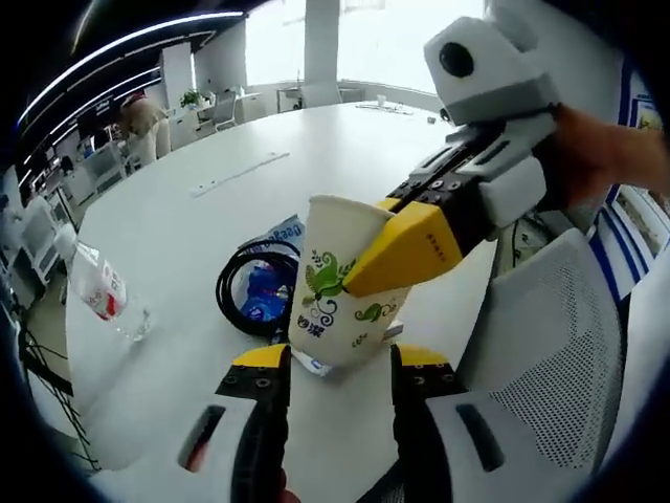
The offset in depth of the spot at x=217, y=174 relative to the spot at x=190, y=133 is -161.7 cm.
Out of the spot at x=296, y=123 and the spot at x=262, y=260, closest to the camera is the spot at x=262, y=260.
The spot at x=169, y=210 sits 38.3 cm from the camera.
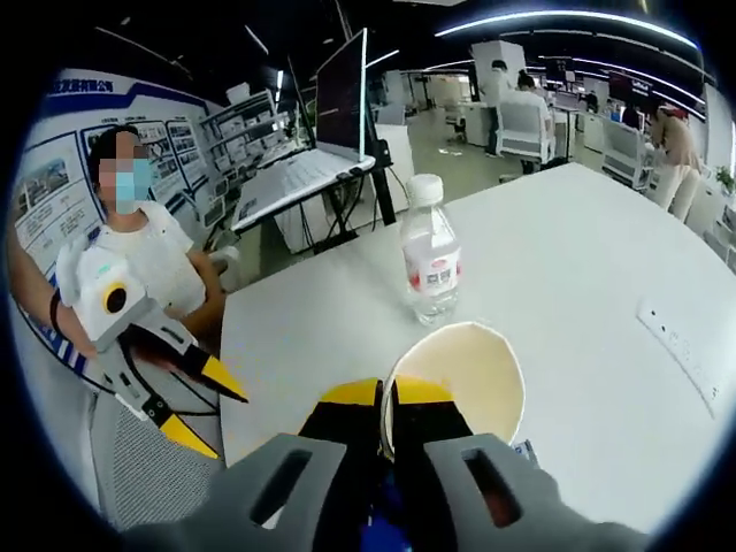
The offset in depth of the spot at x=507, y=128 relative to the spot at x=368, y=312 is 139.1 cm.
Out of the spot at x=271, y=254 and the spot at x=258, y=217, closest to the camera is the spot at x=258, y=217.
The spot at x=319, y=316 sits 33.8 cm from the camera.
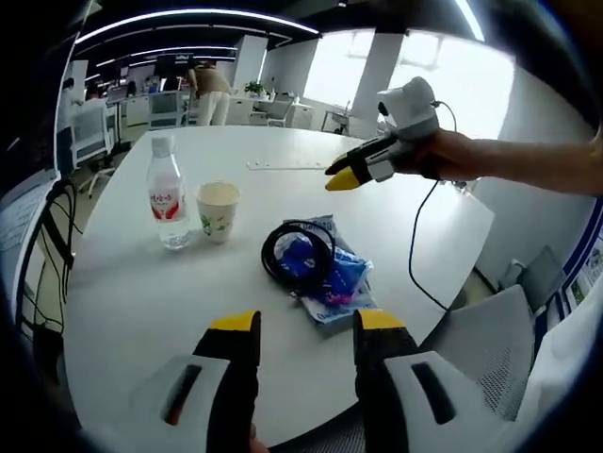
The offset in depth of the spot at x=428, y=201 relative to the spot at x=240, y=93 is -250.3 cm.
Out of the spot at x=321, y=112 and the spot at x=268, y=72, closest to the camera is the spot at x=321, y=112.
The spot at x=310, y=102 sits 384.6 cm from the camera.
